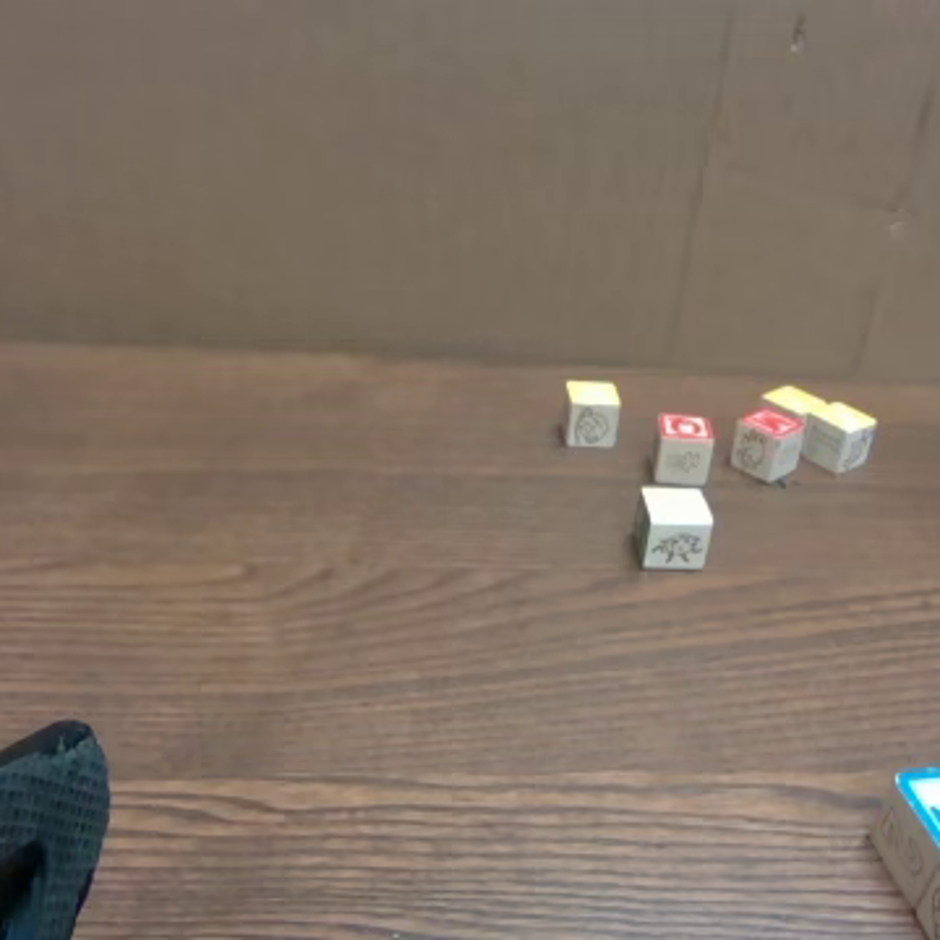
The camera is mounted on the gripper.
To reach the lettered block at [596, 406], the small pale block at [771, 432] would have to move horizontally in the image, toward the left.
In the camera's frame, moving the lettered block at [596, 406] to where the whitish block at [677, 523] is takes 3 cm to the right, 6 cm down and 11 cm back.
